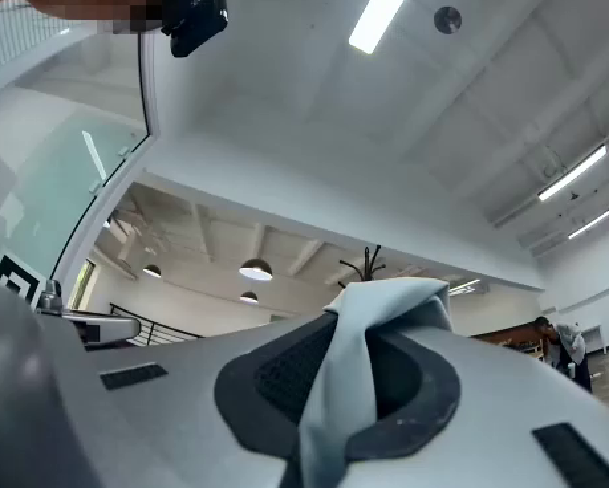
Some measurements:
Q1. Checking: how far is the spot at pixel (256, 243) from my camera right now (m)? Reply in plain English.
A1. The spot at pixel (256, 243) sits 5.09 m from the camera.

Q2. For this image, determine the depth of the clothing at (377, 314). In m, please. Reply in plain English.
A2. The distance from the camera to the clothing at (377, 314) is 0.09 m.

